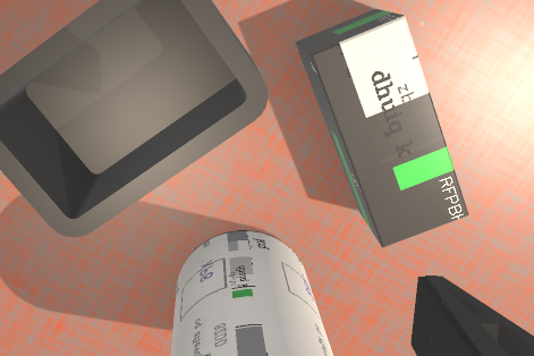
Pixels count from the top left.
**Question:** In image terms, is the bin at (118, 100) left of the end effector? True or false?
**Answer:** true

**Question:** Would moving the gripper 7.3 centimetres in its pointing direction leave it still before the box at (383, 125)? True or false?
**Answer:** true

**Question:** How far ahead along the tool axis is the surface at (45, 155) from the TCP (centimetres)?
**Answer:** 10.7 centimetres from the fingertips.

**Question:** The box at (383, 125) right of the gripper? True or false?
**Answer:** true

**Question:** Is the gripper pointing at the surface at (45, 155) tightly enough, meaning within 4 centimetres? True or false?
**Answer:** false

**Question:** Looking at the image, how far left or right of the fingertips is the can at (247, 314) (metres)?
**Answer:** 0.015 metres right, roughly.

